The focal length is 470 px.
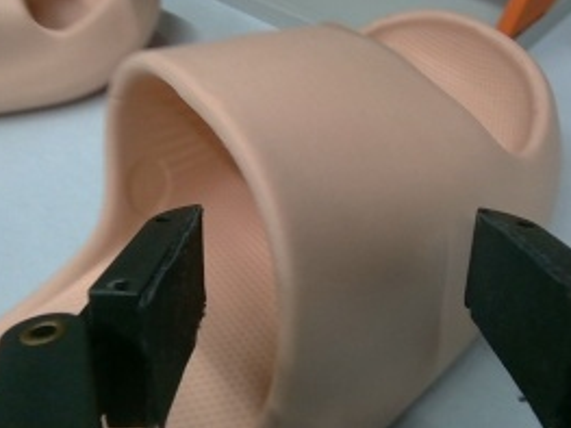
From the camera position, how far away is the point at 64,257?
0.185 meters

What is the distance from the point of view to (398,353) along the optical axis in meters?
0.109

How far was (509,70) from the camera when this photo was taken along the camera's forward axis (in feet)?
0.521

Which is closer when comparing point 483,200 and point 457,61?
point 483,200

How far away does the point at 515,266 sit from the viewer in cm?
7.9

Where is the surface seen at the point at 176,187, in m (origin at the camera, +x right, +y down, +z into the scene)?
(-0.035, -0.008, 0.152)

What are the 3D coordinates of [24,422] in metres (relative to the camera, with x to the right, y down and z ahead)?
(-0.027, 0.022, 0.050)

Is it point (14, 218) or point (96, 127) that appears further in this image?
point (96, 127)

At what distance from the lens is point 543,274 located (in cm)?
7.1

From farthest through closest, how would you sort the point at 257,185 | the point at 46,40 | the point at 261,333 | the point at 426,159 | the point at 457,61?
the point at 46,40
the point at 457,61
the point at 261,333
the point at 426,159
the point at 257,185

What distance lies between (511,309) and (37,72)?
241 millimetres

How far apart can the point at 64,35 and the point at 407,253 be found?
0.205 metres

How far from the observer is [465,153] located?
0.383 feet

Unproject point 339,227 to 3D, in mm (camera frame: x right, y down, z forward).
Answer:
(11, 3, 93)

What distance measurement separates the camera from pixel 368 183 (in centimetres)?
9.9

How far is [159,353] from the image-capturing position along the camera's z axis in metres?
0.071

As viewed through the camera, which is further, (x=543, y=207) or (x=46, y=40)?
(x=46, y=40)

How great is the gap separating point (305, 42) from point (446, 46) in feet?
0.266

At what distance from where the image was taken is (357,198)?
0.316 feet

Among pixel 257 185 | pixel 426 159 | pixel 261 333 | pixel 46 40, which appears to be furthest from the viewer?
pixel 46 40

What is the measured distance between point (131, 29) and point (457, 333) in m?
0.211

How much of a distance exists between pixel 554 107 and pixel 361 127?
0.270 feet

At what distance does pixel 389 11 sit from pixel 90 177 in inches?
6.59
